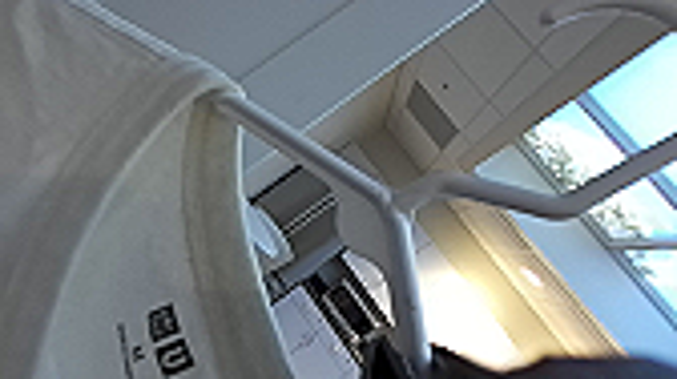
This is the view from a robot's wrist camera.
Give the depth of the spot at pixel (630, 320) relative to the camera.
=> 3.25 metres
Work out how far the spot at pixel (650, 324) is from the camera's viewpoint.
=> 3.25 metres
Find the depth of the spot at pixel (586, 304).
=> 3.27 metres
